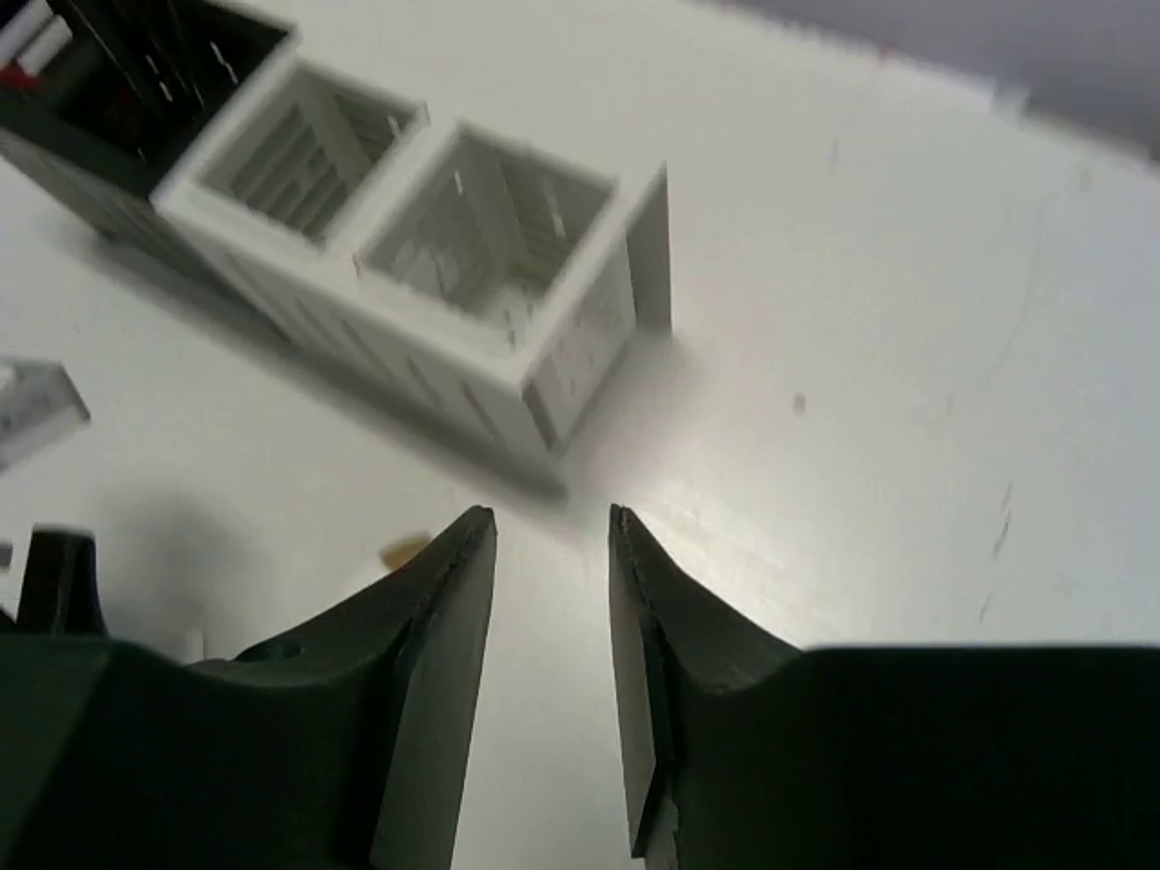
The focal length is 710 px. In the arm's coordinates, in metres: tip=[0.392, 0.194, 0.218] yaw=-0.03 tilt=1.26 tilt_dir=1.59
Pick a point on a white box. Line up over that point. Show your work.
White box: at (477, 270)
Where the gripper would land: (627, 635)
Gap right in the image ~ -0.068 m
Gap up in the image ~ 0.170 m
Image right, in the arm's axes = (cos(yaw), sin(yaw)) = (cos(-0.03), sin(-0.03)) = (1.000, -0.030)
Image up, in the arm's axes = (-sin(yaw), cos(yaw)) = (0.030, 1.000)
Move = gap right * image right + gap up * image up = -0.068 * (1.000, -0.030) + 0.170 * (0.030, 1.000) = (-0.063, 0.172) m
Target = tip + move = (0.392, 0.194) + (-0.063, 0.172) = (0.329, 0.366) m
Length of the move = sqrt((-0.063)**2 + 0.172**2) = 0.183 m
Lined up to begin with (within 0.02 m)? 0.183 >= 0.02, so no
